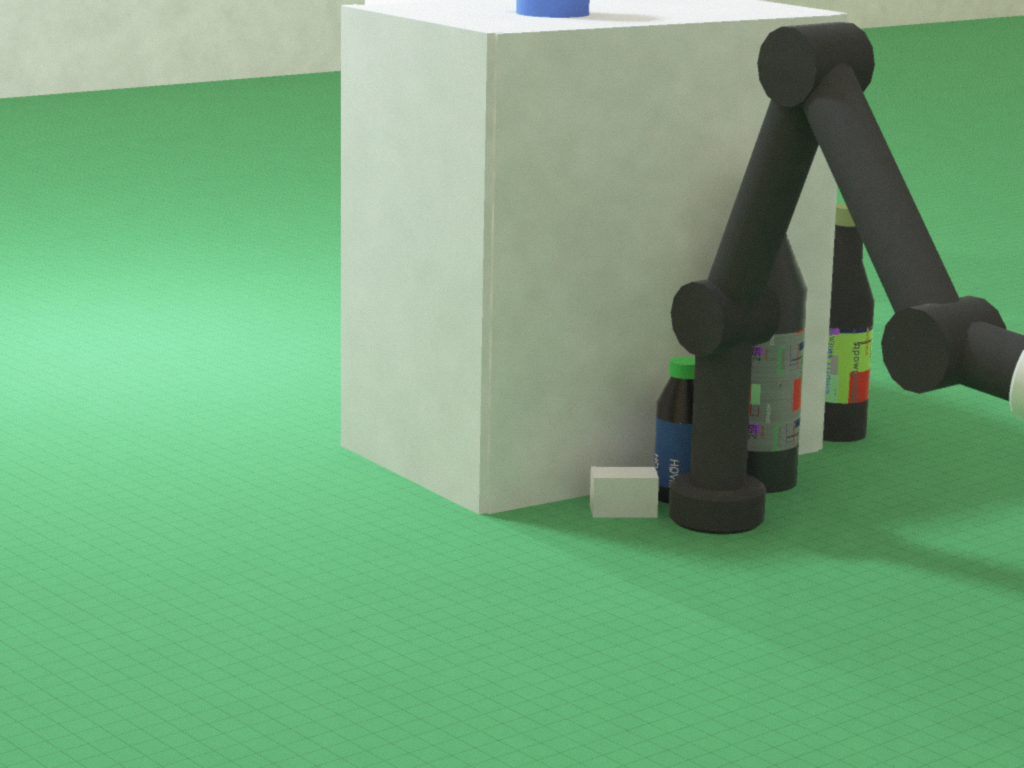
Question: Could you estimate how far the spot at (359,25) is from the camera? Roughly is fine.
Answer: 209cm.

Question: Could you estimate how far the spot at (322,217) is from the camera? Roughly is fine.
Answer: 334cm.

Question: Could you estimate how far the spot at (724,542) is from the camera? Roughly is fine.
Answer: 196cm.

